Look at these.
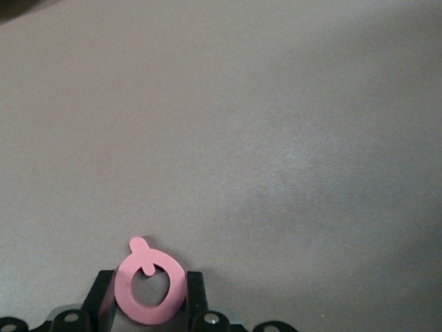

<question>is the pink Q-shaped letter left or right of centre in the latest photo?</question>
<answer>left</answer>
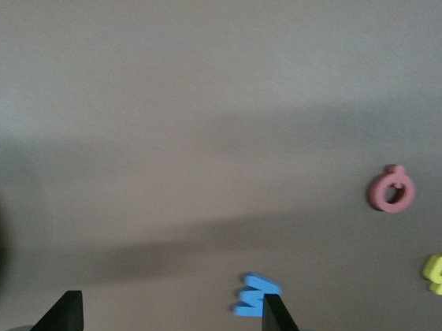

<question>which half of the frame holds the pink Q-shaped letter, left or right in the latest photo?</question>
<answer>right</answer>
